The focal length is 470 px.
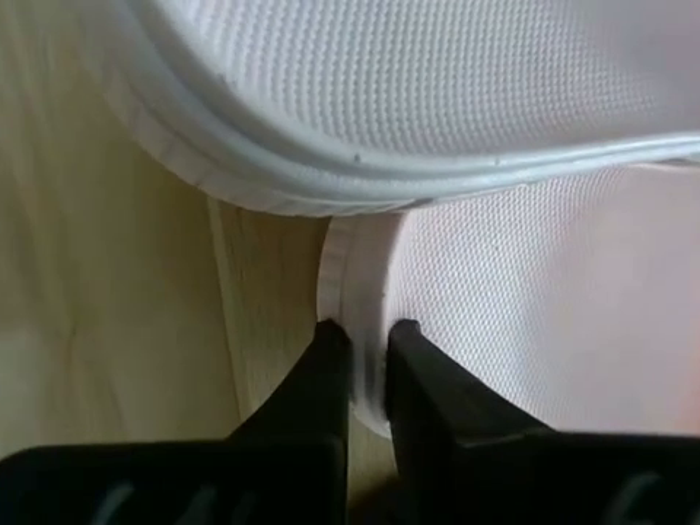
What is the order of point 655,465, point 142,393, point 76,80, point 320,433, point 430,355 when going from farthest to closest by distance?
point 142,393
point 76,80
point 430,355
point 320,433
point 655,465

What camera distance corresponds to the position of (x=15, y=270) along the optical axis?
4.47 inches

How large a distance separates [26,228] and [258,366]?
0.252 ft

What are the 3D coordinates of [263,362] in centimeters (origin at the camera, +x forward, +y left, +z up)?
(15.3, 2.8, -3.2)

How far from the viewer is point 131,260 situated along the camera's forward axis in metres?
0.126

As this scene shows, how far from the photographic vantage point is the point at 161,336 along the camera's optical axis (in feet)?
0.443

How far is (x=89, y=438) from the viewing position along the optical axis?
13.2 centimetres

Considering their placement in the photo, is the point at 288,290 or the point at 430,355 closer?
the point at 430,355

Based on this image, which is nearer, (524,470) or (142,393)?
(524,470)

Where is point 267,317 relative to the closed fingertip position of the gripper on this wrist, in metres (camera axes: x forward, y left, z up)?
(0.040, 0.031, 0.001)

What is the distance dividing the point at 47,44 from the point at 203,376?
0.098 m

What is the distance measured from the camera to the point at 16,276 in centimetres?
11.4

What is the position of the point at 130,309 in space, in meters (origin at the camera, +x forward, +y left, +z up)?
(0.129, 0.061, -0.013)

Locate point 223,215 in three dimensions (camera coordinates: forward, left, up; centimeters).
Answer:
(13.5, 3.6, 1.4)

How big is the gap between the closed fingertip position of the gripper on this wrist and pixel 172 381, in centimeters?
6.8

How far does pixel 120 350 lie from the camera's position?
13.0 cm

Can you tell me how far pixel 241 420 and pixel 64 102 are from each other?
10.6 cm

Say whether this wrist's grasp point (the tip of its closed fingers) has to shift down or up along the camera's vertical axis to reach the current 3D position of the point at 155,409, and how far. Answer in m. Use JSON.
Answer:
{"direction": "down", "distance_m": 0.026}

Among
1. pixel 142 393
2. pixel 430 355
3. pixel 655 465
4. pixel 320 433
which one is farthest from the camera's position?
pixel 142 393

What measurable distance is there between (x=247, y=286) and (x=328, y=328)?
0.166 feet

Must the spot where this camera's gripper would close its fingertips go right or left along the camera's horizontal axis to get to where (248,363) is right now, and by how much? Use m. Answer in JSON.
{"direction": "left", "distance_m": 0.038}

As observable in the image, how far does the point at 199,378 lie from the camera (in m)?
0.143

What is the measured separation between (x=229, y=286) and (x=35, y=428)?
65mm

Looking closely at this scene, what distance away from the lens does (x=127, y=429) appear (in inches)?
5.37

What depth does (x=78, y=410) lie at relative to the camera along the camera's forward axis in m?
0.129

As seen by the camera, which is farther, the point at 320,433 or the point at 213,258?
the point at 213,258

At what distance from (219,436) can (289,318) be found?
4.5 centimetres
